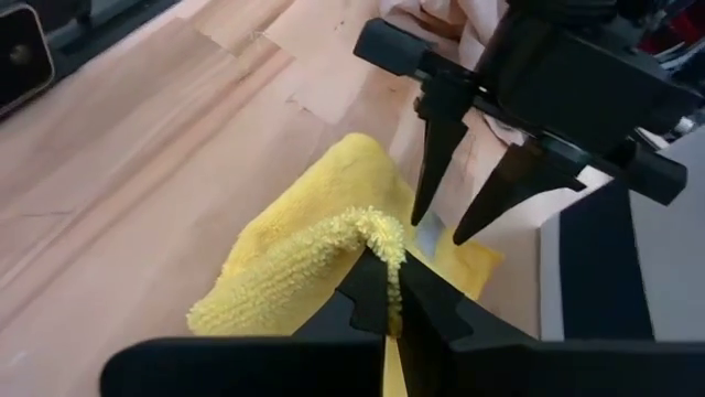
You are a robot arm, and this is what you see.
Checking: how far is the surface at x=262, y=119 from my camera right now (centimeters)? About 24.0 cm.
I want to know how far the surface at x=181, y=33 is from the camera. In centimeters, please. About 23.6 cm.
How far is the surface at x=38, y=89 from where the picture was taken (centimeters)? About 16.9 cm.
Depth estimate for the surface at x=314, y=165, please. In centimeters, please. About 23.2 cm.
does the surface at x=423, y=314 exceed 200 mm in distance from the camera No.
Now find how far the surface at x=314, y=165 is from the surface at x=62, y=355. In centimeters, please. About 15.4 cm.
